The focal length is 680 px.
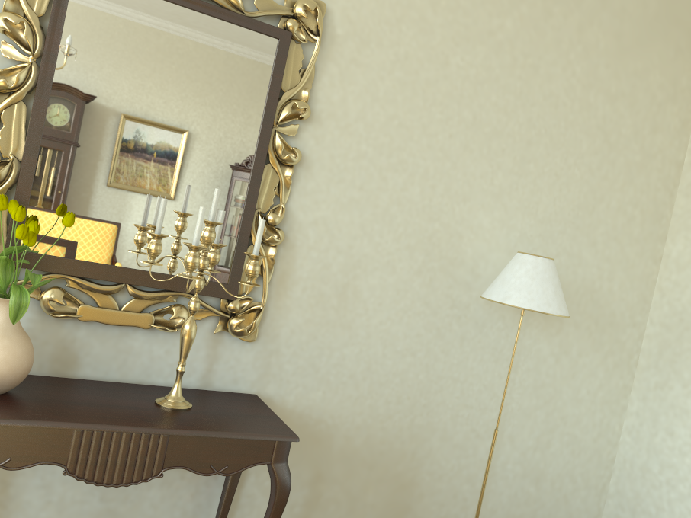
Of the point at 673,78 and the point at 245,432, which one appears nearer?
the point at 245,432

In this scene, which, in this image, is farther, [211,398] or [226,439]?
[211,398]

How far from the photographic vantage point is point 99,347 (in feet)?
8.12

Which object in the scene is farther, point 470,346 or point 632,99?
point 632,99

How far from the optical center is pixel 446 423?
3182mm

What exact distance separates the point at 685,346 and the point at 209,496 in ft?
8.03

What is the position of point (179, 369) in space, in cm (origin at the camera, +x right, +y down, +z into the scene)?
(-57, 38, 231)

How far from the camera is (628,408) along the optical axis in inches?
145

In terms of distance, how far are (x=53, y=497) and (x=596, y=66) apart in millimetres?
3033

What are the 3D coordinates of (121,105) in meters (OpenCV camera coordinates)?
(-0.78, -0.53, 2.35)

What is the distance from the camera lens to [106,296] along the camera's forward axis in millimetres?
2436

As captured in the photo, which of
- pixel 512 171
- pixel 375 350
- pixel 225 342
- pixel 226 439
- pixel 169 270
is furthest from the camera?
pixel 512 171

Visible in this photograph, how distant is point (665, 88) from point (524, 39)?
3.12 ft

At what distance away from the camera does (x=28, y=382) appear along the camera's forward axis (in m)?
2.24

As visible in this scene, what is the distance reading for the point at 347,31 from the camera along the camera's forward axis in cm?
272

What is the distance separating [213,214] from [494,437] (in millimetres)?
1549

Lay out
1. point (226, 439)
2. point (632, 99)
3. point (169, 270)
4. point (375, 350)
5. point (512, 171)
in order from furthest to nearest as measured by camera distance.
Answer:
point (632, 99), point (512, 171), point (375, 350), point (169, 270), point (226, 439)

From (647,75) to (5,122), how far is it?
2966 millimetres

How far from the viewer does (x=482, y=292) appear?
10.4 feet

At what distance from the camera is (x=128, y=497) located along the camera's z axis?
259 centimetres

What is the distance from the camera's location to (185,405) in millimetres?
2309

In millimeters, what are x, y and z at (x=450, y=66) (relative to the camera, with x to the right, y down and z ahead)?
(458, -840, 2947)

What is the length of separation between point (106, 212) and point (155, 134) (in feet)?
1.07
